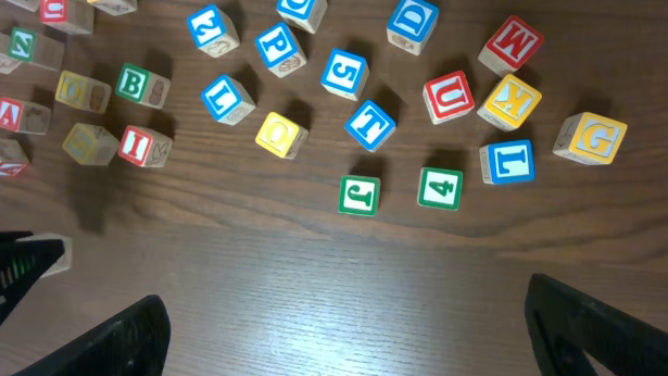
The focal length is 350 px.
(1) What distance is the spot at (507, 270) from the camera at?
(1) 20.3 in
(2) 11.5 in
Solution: 2
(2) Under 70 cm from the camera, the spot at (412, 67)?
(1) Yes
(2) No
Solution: 1
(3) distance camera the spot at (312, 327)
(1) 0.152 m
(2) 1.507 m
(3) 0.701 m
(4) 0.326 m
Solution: 4
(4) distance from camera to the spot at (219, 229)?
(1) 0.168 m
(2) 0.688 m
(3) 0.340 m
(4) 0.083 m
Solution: 3
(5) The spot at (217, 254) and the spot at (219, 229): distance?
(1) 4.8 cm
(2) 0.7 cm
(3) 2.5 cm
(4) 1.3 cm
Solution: 3
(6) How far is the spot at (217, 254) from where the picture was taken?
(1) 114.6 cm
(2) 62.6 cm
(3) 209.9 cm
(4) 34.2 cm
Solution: 4
